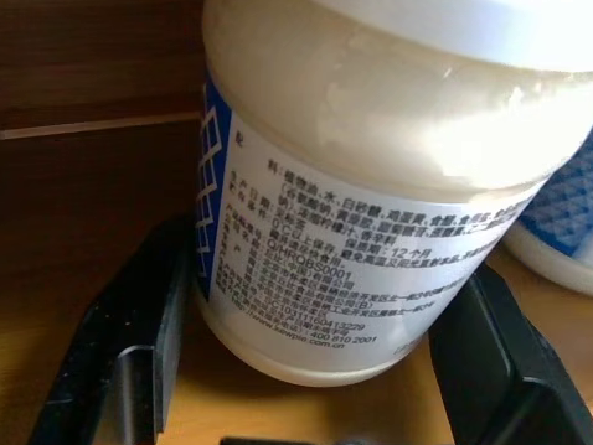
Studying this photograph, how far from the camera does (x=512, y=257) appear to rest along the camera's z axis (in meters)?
0.14

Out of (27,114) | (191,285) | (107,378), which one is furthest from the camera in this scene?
(27,114)

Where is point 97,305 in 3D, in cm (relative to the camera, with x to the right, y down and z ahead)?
(-3.1, 1.3, 7.4)

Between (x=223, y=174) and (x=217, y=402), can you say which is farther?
(x=217, y=402)

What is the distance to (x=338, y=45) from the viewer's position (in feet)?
0.18

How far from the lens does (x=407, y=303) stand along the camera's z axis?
7.5 centimetres

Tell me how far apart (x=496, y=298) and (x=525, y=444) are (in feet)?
0.08

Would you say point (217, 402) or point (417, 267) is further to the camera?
point (217, 402)

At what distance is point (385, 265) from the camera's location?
0.07 meters

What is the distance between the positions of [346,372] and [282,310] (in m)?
0.02

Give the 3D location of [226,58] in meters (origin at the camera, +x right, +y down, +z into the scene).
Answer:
(-0.009, -0.021, 0.061)

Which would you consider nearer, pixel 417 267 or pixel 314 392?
pixel 417 267

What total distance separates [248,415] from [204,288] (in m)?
0.03

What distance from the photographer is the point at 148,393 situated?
0.07 meters

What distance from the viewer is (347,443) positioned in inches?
2.43

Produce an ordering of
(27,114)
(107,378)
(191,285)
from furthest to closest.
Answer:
(27,114) → (191,285) → (107,378)

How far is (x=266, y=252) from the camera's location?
0.07 meters

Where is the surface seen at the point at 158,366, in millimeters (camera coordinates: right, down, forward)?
(-21, 21, 73)

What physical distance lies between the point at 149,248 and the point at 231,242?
0.02 metres

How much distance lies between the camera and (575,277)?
130mm

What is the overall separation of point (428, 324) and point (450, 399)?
0.059ft

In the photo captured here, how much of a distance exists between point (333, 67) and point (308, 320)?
1.58 inches

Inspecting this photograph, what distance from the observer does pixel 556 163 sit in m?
0.06
